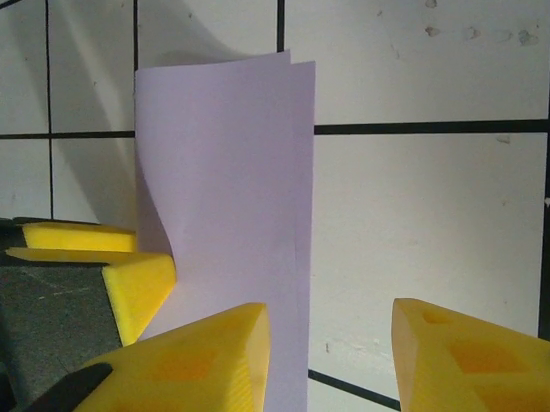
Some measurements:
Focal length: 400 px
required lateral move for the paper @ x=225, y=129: left
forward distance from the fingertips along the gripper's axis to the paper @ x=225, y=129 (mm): 104
